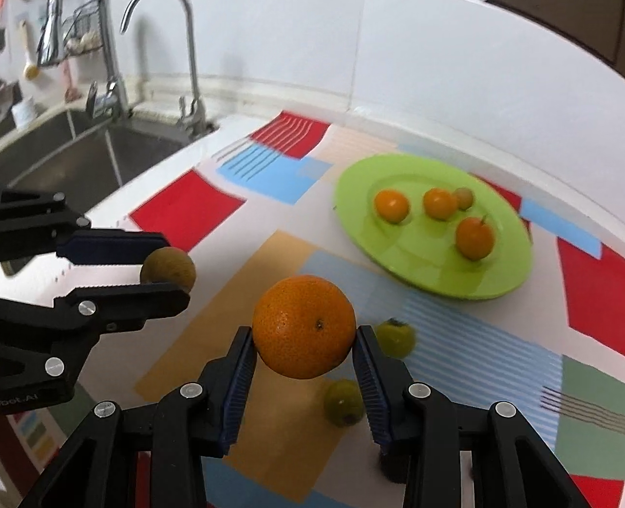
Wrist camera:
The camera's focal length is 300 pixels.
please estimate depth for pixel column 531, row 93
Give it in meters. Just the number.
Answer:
0.257
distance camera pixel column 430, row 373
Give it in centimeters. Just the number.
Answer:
18.5
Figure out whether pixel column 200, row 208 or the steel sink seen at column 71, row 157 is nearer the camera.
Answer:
pixel column 200, row 208
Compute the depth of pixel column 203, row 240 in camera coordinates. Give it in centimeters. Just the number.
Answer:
25.6
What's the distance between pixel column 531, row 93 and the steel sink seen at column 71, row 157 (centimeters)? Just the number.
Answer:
79.2
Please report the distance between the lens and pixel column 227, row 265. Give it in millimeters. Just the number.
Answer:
239
